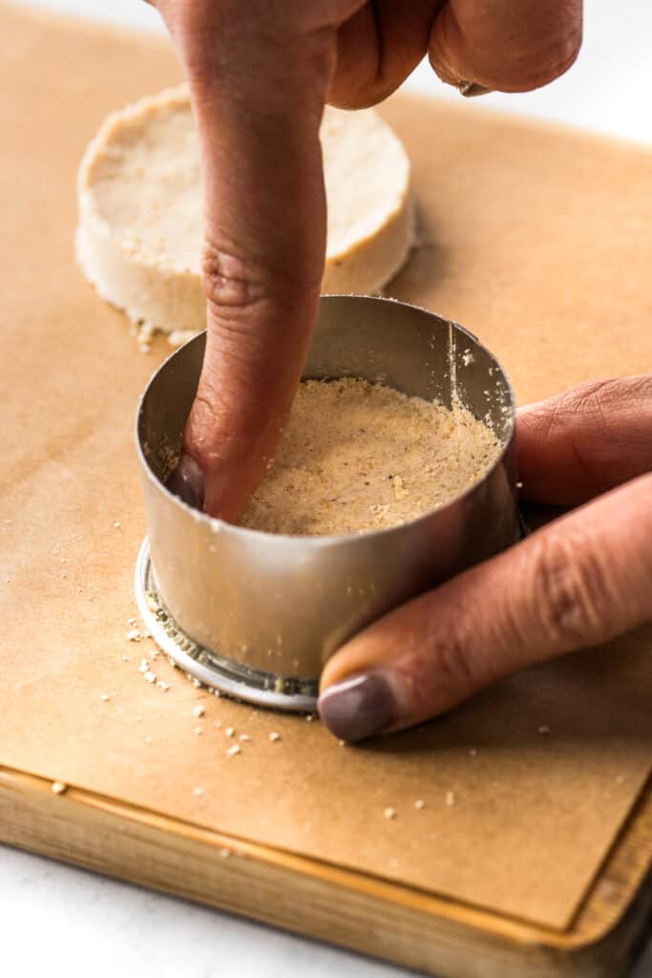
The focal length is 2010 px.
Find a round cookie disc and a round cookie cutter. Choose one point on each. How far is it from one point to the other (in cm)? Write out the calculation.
Round cookie disc: pixel (170, 209), depth ≈ 40.7 cm
Round cookie cutter: pixel (315, 580), depth ≈ 28.7 cm
Offset across the image ≈ 7.6 cm
Depth offset = 40.7 - 28.7 = 12.0 cm
Total distance = √(offset across the image² + depth offset²) = √(7.6² + 12.0²) = 14.2 cm
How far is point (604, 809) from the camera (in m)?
0.283
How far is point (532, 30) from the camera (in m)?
0.322
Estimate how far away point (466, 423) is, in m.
0.329
